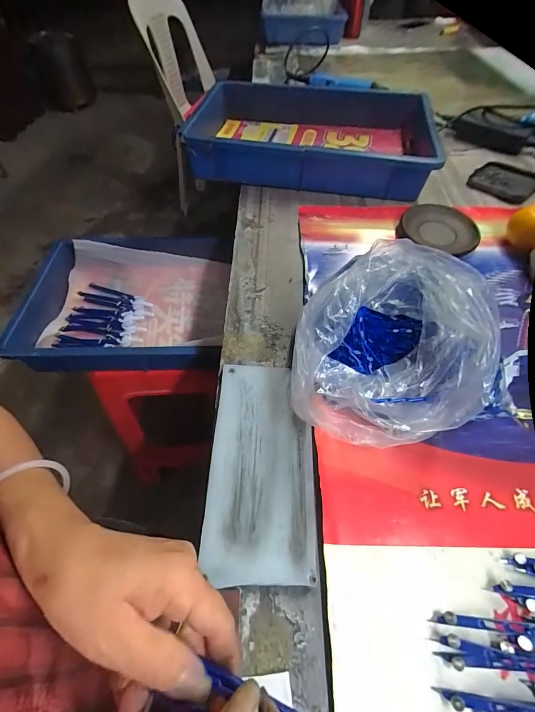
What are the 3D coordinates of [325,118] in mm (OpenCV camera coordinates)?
(131, -536, 761)

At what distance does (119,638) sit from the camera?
169 millimetres

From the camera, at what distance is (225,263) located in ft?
2.31

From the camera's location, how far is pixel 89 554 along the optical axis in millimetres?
186

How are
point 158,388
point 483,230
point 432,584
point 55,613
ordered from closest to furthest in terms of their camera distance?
point 55,613 < point 432,584 < point 483,230 < point 158,388

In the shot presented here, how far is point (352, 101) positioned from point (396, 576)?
877mm

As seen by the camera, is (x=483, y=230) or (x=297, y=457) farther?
(x=483, y=230)

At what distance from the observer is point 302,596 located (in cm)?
25.5

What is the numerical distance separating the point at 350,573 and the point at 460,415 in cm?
15.4

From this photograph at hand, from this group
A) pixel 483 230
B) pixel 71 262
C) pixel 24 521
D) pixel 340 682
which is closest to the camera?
pixel 24 521

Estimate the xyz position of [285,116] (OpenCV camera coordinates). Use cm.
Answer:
(4.4, -57.4, 80.7)

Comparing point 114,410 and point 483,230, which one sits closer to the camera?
point 483,230

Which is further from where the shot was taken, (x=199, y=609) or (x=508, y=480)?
(x=508, y=480)

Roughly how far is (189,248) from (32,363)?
1.130 ft

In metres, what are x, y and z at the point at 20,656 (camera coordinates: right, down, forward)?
(-0.128, 0.156, 0.175)

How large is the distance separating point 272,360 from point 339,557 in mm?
199

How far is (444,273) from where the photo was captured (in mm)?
318

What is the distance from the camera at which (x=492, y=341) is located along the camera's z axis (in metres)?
0.27

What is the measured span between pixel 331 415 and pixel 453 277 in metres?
0.17

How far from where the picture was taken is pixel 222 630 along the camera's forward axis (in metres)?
0.19

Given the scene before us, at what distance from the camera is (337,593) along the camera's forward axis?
253mm

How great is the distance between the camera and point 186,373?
58.9 centimetres
